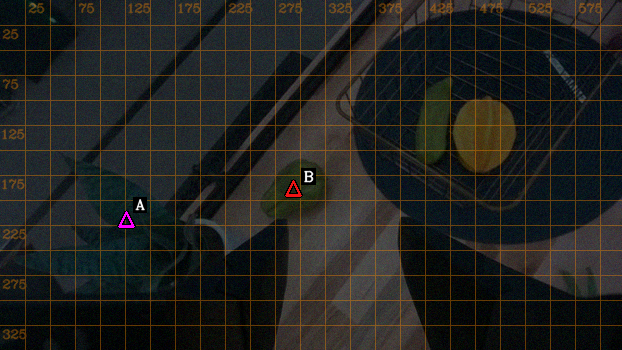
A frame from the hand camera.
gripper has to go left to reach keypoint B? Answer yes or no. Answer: Yes.
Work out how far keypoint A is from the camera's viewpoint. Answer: 12.9 inches.
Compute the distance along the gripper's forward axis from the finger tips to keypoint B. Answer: 12.0 inches.
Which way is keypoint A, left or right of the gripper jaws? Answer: Left.
